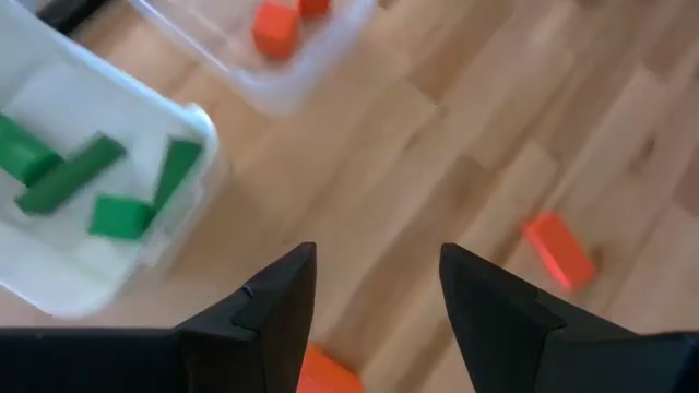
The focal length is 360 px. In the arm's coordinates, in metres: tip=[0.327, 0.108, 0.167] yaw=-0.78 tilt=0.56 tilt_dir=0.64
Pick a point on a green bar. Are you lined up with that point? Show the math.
Green bar: pixel (69, 178)
Going straight down, the gripper lands at: (344, 269)
Error right in the picture ≈ -0.204 m
Error up in the picture ≈ 0.064 m
Picture right, in the arm's axes = (cos(yaw), sin(yaw)) = (cos(-0.78), sin(-0.78)) = (0.711, -0.703)
Picture up, in the arm's axes = (-sin(yaw), cos(yaw)) = (0.703, 0.711)
Move = error right · picture right + error up · picture up = -0.204 · (0.711, -0.703) + 0.064 · (0.703, 0.711) = (-0.100, 0.189) m
New position = tip + move = (0.327, 0.108) + (-0.100, 0.189) = (0.227, 0.297) m
Distance to move = √((-0.100)² + 0.189²) = 0.214 m
Lined up (within 0.02 m)? 0.214 ≥ 0.02, so no
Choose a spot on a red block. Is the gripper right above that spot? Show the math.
Red block: pixel (549, 236)
Going straight down, the gripper lands at: (344, 269)
Error right in the picture ≈ 0.173 m
Error up in the picture ≈ 0.026 m
Picture right, in the arm's axes = (cos(yaw), sin(yaw)) = (cos(-0.78), sin(-0.78)) = (0.711, -0.703)
Picture up, in the arm's axes = (-sin(yaw), cos(yaw)) = (0.703, 0.711)
Move = error right · picture right + error up · picture up = 0.173 · (0.711, -0.703) + 0.026 · (0.703, 0.711) = (0.141, -0.103) m
New position = tip + move = (0.327, 0.108) + (0.141, -0.103) = (0.468, 0.005) m
Distance to move = √(0.141² + (-0.103)²) = 0.175 m
Lined up (within 0.02 m)? 0.175 ≥ 0.02, so no
